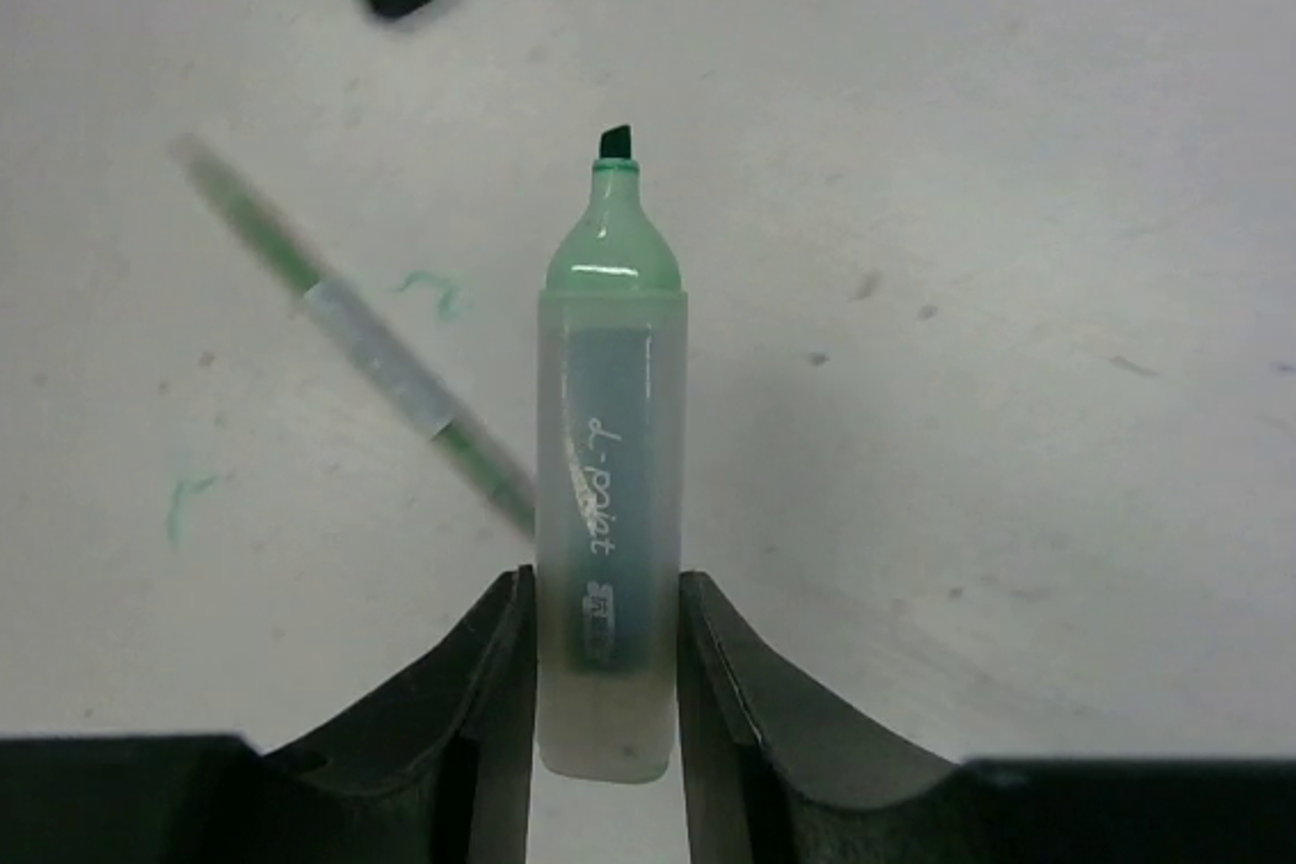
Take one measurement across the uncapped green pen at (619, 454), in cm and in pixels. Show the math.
Real span ~ 2.1 cm
Edge pixels: (537, 453), (683, 456)
Span in pixels = sqrt((683 - 537)**2 + (456 - 453)**2) = 146 px
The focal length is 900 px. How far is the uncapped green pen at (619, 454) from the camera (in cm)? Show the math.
Depth = focal length * real span / span in pixels = 900 * 2.1 / 146 = 12.9 cm
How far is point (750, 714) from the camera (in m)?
0.088
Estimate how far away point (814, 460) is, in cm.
21.9
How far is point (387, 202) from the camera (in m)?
0.225
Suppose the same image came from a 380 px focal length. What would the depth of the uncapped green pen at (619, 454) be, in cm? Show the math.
Depth = focal length * real span / span in pixels = 380 * 2.1 / 146 = 5.5 cm
